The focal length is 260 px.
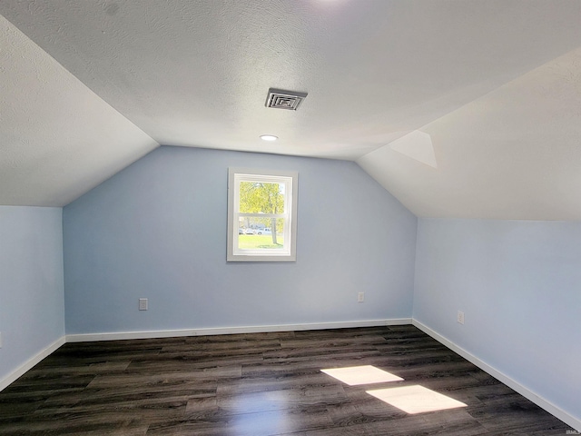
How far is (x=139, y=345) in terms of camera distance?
8.80 ft

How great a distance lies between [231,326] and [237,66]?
8.78ft

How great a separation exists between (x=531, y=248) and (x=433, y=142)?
1.19 metres

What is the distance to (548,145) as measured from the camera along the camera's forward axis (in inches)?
55.9

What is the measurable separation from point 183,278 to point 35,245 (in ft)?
4.22

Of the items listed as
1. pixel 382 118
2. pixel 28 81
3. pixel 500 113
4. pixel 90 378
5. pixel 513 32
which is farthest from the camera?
pixel 90 378

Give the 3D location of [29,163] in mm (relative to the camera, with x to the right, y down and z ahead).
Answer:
(-1668, -351, 1654)

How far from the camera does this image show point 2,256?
1.95 metres

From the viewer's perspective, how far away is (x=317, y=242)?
316cm

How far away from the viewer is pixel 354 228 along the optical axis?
3.24m

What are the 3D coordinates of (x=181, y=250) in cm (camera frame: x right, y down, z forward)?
(-120, 35, 285)

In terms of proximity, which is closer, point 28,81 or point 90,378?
point 28,81

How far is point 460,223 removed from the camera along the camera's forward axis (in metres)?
2.77

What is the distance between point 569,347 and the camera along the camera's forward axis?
5.95ft

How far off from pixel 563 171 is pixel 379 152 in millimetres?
1375

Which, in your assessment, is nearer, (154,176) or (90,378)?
(90,378)

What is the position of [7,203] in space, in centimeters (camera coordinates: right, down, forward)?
(-217, -11, 198)

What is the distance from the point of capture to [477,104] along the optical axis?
57.9 inches

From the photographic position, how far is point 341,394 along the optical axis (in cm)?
204

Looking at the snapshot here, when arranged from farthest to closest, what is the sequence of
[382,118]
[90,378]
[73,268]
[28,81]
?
[73,268], [90,378], [382,118], [28,81]

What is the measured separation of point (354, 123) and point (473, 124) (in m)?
0.75

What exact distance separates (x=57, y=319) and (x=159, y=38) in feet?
9.61
